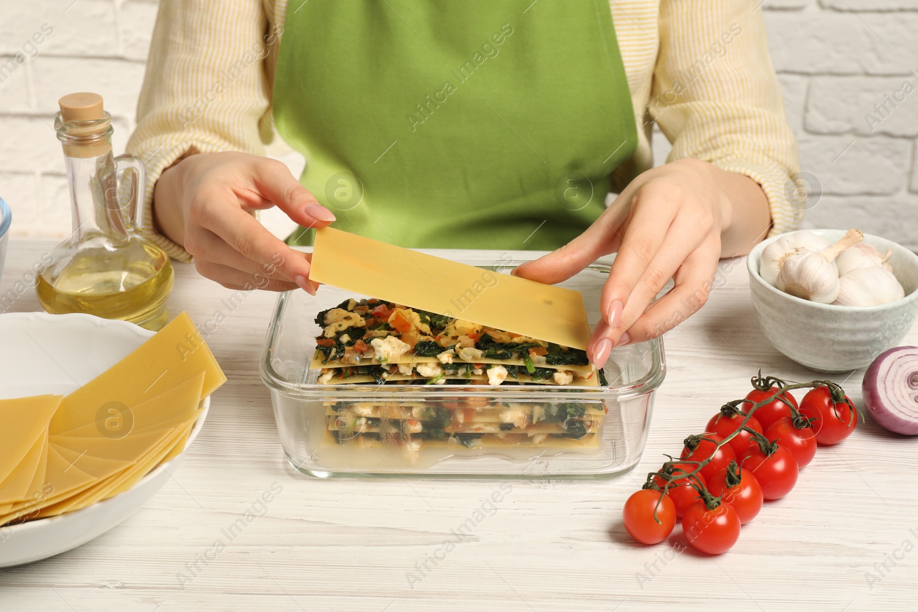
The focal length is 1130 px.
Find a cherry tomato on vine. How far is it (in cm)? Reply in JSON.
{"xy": [732, 427], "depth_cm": 66.2}
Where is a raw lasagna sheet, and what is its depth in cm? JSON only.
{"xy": [455, 359], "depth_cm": 64.8}
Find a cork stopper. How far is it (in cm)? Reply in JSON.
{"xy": [84, 125], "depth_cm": 70.4}
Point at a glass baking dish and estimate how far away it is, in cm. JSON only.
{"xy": [518, 458], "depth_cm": 65.4}
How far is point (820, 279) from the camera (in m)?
0.71
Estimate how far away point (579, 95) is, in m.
0.94
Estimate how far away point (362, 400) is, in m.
0.62
